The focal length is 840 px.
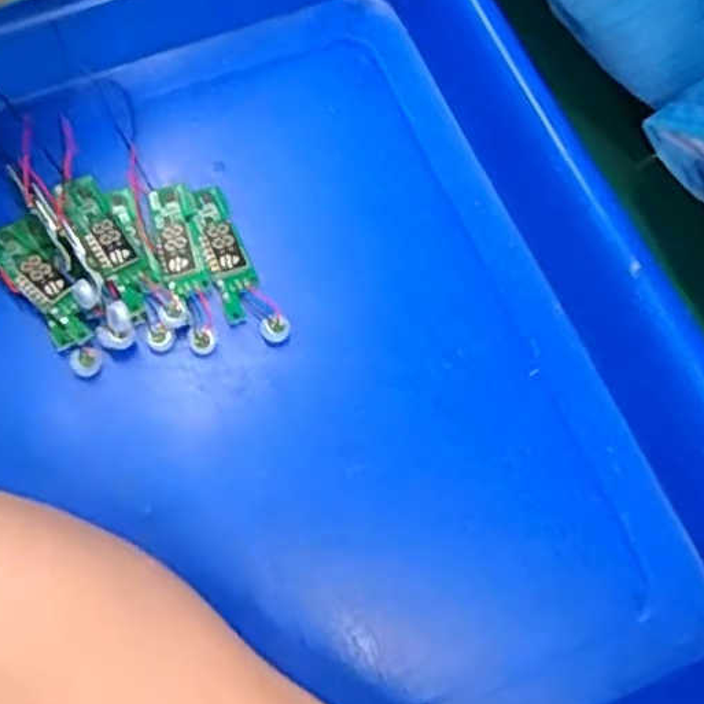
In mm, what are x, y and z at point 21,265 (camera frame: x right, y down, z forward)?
(-93, -25, 226)

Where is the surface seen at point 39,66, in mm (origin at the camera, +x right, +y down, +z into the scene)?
(-99, -90, 241)

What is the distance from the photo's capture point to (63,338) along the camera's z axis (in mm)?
226

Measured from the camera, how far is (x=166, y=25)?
251 millimetres

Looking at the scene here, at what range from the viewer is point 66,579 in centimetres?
14.4

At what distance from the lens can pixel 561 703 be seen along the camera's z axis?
0.763 feet

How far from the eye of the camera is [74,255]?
220mm

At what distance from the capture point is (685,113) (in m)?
0.223

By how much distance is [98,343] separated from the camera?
0.748ft

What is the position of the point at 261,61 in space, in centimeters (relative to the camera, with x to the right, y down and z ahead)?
(-3.0, -9.7, 26.3)

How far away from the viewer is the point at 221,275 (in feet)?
0.778

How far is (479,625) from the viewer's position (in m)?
0.246
